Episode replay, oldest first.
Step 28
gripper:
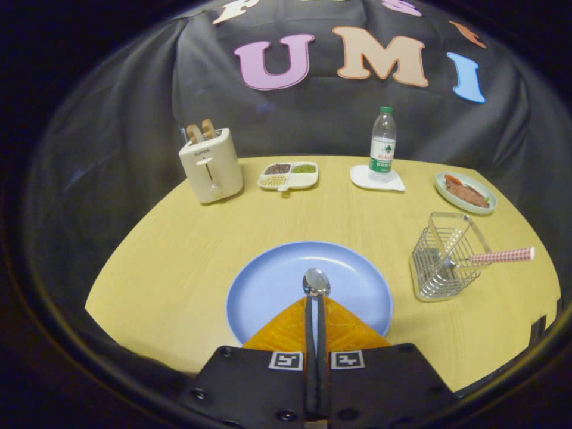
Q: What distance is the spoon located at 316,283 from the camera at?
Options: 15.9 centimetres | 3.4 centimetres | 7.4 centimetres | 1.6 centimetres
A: 15.9 centimetres
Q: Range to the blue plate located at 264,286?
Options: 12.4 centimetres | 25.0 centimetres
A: 25.0 centimetres
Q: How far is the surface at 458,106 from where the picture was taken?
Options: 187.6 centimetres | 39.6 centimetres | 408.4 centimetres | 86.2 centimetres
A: 39.6 centimetres
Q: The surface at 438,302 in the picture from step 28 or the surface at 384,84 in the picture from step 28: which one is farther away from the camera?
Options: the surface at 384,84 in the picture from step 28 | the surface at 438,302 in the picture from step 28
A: the surface at 384,84 in the picture from step 28
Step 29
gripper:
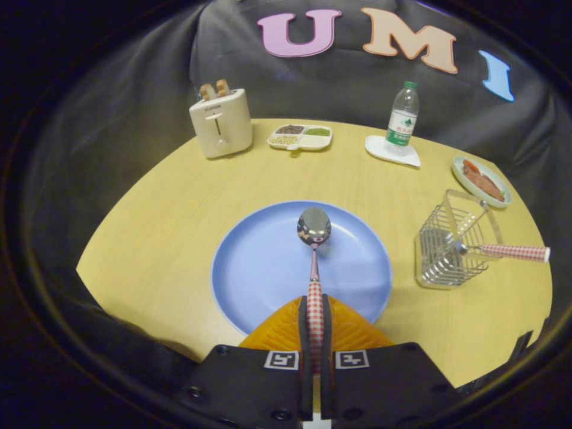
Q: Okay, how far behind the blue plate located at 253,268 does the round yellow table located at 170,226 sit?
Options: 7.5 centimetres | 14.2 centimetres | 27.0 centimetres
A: 7.5 centimetres
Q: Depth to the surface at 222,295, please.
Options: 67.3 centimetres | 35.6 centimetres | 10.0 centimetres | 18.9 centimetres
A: 18.9 centimetres
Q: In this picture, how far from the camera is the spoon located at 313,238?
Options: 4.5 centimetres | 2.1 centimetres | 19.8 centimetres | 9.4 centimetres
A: 19.8 centimetres
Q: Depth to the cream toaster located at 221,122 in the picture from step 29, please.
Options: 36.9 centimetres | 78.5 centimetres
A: 36.9 centimetres
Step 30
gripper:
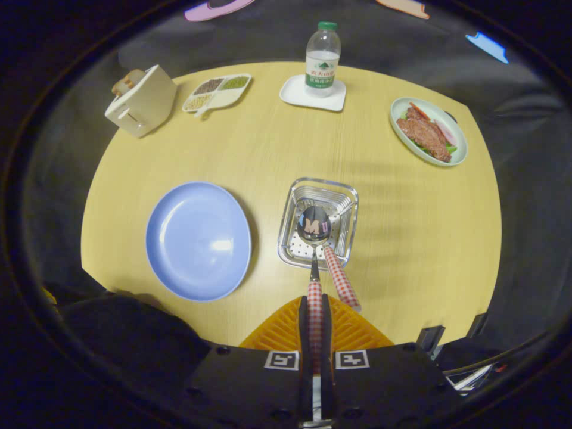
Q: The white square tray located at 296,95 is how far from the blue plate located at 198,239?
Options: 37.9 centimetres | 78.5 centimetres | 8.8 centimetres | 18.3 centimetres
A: 37.9 centimetres
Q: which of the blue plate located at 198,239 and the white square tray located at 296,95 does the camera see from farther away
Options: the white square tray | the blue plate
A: the white square tray
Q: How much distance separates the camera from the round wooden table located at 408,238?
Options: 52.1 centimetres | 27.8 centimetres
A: 27.8 centimetres
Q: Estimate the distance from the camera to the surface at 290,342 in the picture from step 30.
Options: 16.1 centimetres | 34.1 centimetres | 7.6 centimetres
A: 7.6 centimetres
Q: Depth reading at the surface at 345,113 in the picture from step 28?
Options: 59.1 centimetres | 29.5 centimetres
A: 59.1 centimetres
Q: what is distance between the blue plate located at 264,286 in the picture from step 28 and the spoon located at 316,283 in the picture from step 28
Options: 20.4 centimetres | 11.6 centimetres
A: 11.6 centimetres
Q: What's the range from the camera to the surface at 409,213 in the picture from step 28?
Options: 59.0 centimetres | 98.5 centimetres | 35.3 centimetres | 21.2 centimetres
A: 35.3 centimetres
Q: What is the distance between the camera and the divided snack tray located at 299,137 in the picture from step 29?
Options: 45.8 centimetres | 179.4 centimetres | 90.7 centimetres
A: 45.8 centimetres
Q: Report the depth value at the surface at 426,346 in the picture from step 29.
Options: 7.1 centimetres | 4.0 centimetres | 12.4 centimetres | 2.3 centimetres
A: 12.4 centimetres
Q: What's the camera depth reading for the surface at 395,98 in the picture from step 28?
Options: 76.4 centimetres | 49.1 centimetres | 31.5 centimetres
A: 49.1 centimetres
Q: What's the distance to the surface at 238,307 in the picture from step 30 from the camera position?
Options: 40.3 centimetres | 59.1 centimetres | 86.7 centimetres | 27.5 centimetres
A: 27.5 centimetres
